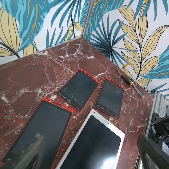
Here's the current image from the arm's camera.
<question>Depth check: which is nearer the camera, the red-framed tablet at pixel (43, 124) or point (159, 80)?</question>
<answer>The red-framed tablet at pixel (43, 124).</answer>
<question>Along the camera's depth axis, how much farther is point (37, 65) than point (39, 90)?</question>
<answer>Around 7.0 centimeters.</answer>
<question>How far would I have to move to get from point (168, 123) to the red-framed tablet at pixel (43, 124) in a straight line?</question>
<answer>Around 52.1 centimeters.</answer>
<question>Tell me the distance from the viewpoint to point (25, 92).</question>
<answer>Around 41.8 centimeters.</answer>
